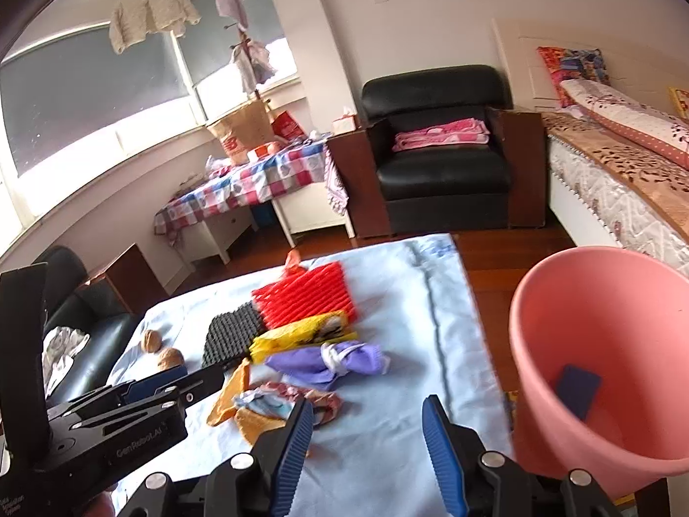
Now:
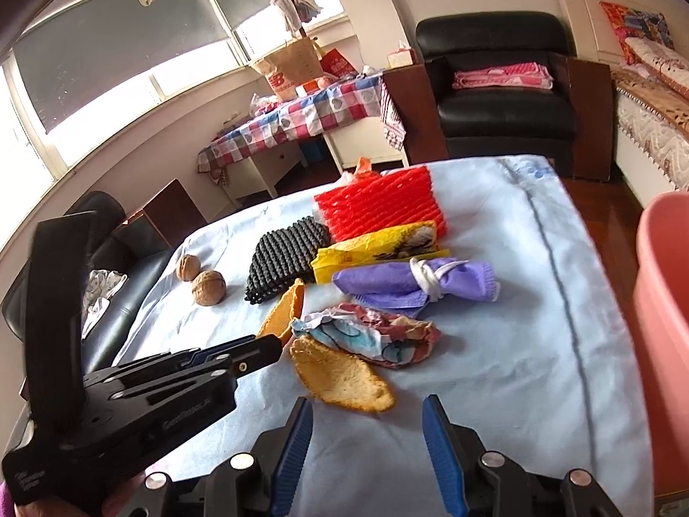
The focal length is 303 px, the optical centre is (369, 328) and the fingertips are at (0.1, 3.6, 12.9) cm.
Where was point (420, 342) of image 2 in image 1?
[327, 408]
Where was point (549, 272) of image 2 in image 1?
[433, 344]
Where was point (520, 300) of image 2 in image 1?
[409, 369]
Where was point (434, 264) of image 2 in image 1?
[339, 347]
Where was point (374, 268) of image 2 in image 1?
[295, 352]
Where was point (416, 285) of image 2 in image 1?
[325, 365]
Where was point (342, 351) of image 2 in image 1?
[271, 417]
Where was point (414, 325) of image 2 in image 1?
[320, 395]
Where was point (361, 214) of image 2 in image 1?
[288, 305]
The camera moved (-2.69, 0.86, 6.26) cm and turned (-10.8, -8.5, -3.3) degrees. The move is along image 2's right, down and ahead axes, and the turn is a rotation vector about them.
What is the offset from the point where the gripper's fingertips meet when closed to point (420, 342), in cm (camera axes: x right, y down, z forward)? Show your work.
Same point in image 1: (327, 408)
Lens distortion: small
With the camera's turn undone = (327, 408) rotated by (10.8, 8.5, 3.3) degrees = (370, 347)
Shift in x = 370 - 420 = -50 px
Pixels from centre = 370 - 369 = 1 px
Depth = (focal length * move right - pixels from centre * move ahead) / shift = (303 * (-2.69) - 1 * 6.26) / (-50) = (-815.07 - 6.26) / (-50) = -821.33 / (-50) = 16.4 cm
Right of the camera = (x - centre x) * depth / focal length = (420 - 369) * 16.4 / 303 = 2.8 cm
Down from the camera = (y - centre y) * depth / focal length = (342 - 328) * 16.4 / 303 = 0.8 cm
From the fingertips = (right, down, depth) - fingertips = (2.8, 0.8, 16.4) - (0.1, 3.6, 12.9) = (2.7, -2.8, 3.5) cm
Between the fingers? no
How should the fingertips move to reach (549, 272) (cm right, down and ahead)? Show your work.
Same point in image 1: (433, 344)
Lens distortion: too large to triangulate
Estimated depth ~ 16.6 cm
Right of the camera ~ 11.4 cm
Down from the camera ~ -3.6 cm
From the fingertips = (right, down, depth) - fingertips = (11.4, -3.6, 16.6) - (0.1, 3.6, 12.9) = (11.3, -7.2, 3.7) cm
Between the fingers? no
